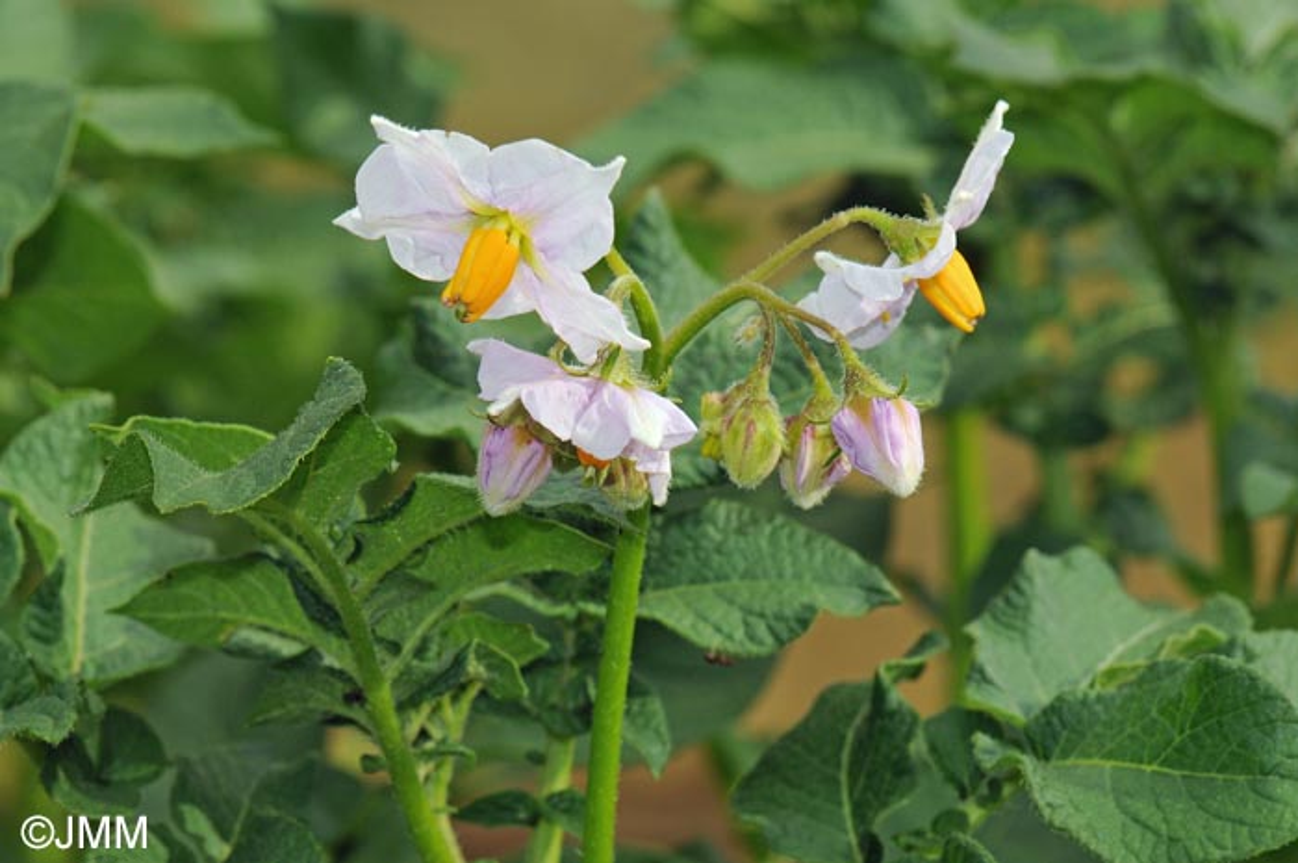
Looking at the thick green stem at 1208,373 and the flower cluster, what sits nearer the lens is the flower cluster.
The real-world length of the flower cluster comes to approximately 5.9cm.
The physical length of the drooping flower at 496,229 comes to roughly 3.1cm.
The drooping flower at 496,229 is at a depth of 27.2cm.
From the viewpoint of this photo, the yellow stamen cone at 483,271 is 27.1cm away.
